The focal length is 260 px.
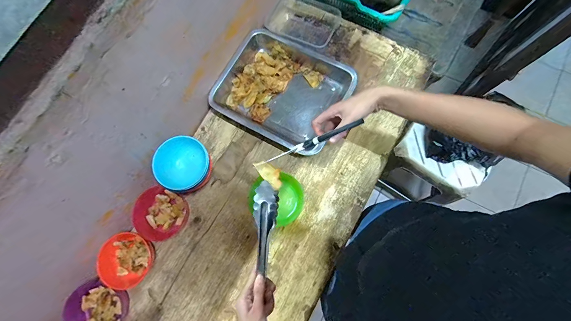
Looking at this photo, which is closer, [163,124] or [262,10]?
[163,124]

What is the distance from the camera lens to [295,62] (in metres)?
0.66

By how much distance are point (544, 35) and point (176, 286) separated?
157.4 cm

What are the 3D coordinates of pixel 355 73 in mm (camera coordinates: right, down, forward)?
(162, -203, 601)

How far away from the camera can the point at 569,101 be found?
144.2 cm

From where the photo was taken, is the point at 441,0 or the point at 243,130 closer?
the point at 243,130

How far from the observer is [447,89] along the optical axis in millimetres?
1383

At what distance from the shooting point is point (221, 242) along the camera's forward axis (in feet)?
1.91

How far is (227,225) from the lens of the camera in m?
0.59

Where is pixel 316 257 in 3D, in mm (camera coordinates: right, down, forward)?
(67, 210, 561)

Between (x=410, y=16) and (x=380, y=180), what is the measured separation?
682 mm

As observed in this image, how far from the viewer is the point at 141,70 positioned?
421 millimetres

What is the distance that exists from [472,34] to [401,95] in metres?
1.37

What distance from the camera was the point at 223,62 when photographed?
0.62m

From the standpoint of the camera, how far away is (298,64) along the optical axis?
65.5 centimetres

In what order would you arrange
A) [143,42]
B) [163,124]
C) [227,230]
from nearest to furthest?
1. [143,42]
2. [163,124]
3. [227,230]

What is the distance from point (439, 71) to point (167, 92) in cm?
69.5

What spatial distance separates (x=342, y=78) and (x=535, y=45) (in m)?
1.05

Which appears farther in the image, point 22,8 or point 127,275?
point 127,275

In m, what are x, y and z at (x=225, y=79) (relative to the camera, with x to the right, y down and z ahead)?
(-0.152, -0.208, 0.663)

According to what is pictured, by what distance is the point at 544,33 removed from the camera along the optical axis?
3.391 feet

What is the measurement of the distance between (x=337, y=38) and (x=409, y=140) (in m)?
0.43

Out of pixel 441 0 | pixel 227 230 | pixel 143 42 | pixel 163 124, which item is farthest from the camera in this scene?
pixel 441 0
